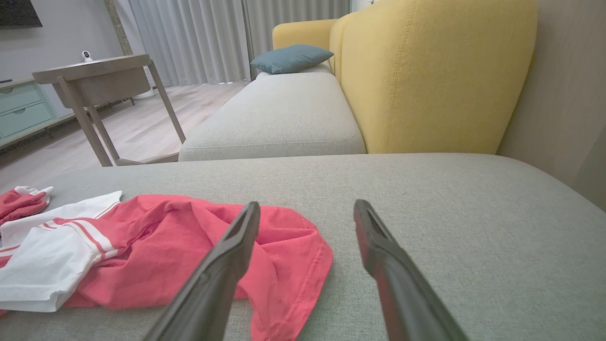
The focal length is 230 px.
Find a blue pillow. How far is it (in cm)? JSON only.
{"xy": [289, 59], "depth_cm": 157.8}
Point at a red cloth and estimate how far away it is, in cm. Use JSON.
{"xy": [163, 228], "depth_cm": 24.1}
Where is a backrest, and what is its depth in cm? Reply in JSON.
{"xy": [436, 53], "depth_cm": 45.8}
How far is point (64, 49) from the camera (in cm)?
224.4
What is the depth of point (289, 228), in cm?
25.1
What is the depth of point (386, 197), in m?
0.335
